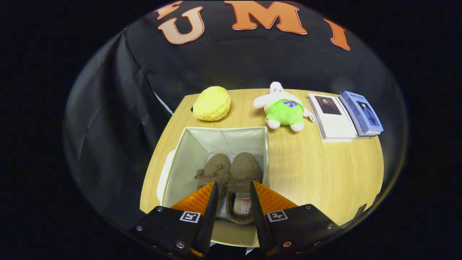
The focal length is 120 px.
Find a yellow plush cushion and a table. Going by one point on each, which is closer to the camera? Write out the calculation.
Yellow plush cushion: pixel (212, 103), depth ≈ 41.5 cm
Table: pixel (325, 173), depth ≈ 27.9 cm
Compare the depths: 27.9 < 41.5
Closer to the camera: table
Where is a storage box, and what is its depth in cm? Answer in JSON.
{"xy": [187, 151], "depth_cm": 26.9}
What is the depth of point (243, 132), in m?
0.236
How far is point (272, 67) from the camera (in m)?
0.505
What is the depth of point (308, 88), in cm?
54.5
